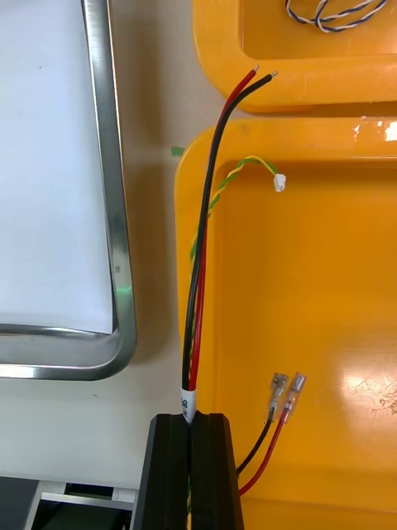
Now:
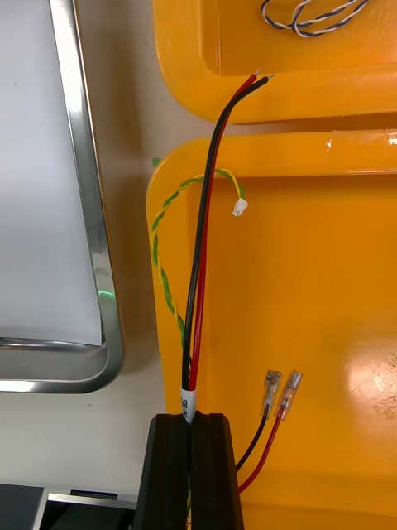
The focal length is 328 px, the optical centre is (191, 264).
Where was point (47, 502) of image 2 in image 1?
[40, 501]
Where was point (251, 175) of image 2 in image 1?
[279, 158]
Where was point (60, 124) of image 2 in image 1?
[82, 110]
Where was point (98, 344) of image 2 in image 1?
[109, 332]
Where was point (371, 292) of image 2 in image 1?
[382, 285]
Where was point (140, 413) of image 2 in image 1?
[146, 405]
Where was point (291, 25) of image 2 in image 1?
[314, 19]
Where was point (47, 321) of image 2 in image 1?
[57, 309]
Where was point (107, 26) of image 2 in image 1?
[132, 15]
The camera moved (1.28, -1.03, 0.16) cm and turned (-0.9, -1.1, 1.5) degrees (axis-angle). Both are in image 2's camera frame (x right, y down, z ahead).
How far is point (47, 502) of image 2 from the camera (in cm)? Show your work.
Match in image 1: (40, 501)
Lens distortion: small
With the camera's turn undone = (40, 501) rotated by (0.9, 1.1, -1.5) degrees = (55, 495)
Shift in x = 55 - 47 = 8 px, too small to triangulate
Depth by eye ≈ 54.0 cm
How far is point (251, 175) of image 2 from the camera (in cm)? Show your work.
Match in image 1: (279, 158)
Lens distortion: small
With the camera's turn undone = (279, 158) rotated by (0.9, 1.1, -1.5) degrees = (283, 149)
Shift in x = 283 - 251 = 32 px
Pixels from centre = 283 - 191 = 92 px
Depth = (focal length · move right - pixels from centre · move ahead) / shift = (328 · 1.28 - 92 · 0.16) / 32 = (419.84 - 14.72) / 32 = 405.12 / 32 = 12.7 cm
